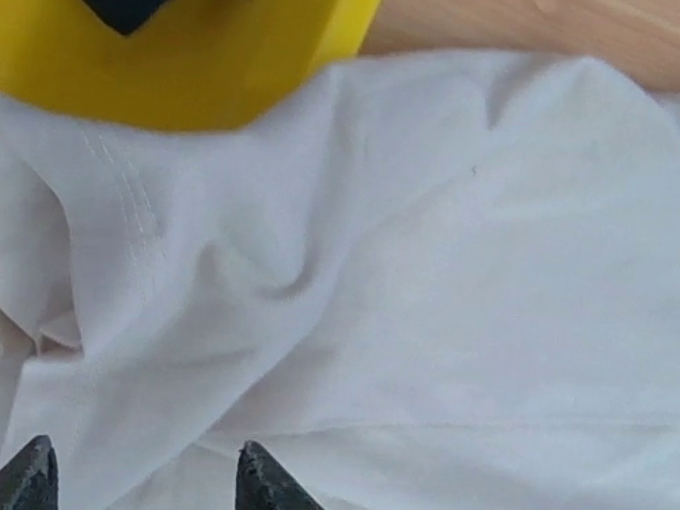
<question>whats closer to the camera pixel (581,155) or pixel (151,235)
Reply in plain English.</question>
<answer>Closer: pixel (151,235)</answer>
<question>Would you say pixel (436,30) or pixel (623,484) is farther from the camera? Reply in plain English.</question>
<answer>Pixel (623,484) sits farther back.</answer>
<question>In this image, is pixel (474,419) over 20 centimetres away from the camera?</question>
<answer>Yes</answer>
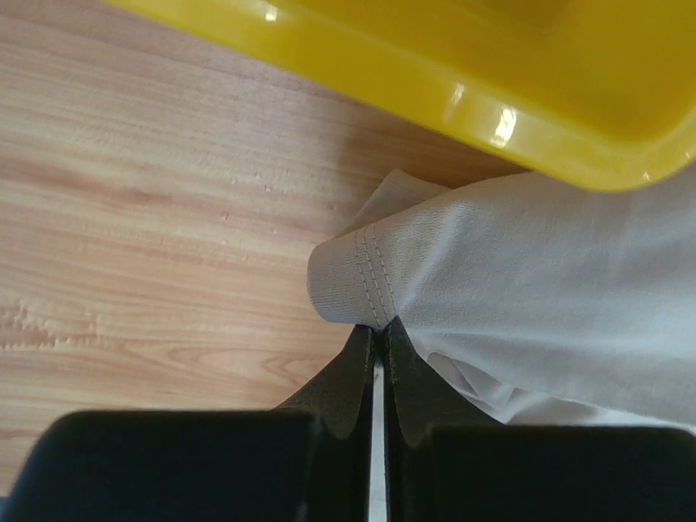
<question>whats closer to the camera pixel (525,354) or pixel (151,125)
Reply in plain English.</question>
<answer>Closer: pixel (151,125)</answer>
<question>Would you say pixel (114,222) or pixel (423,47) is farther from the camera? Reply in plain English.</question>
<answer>Pixel (114,222) sits farther back.</answer>
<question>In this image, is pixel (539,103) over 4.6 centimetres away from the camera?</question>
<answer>Yes</answer>
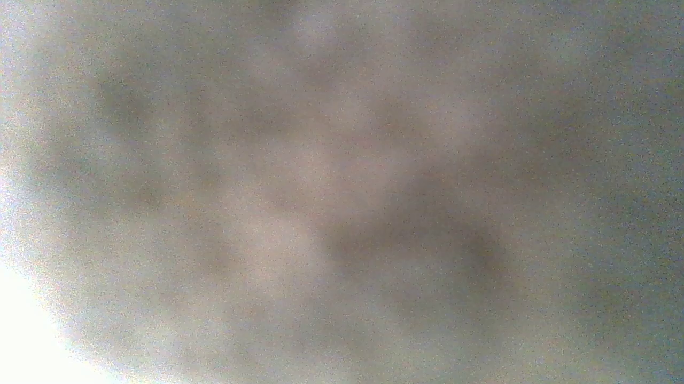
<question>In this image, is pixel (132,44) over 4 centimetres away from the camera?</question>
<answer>No</answer>
